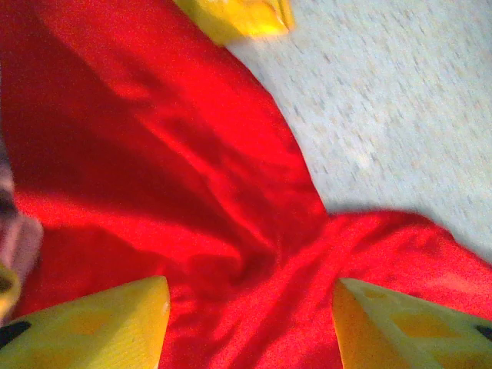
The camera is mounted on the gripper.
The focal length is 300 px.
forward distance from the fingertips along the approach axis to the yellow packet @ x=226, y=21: 12.3 cm.
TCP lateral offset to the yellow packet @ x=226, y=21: Left: 1.5 cm.
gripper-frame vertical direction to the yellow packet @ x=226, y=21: Up.
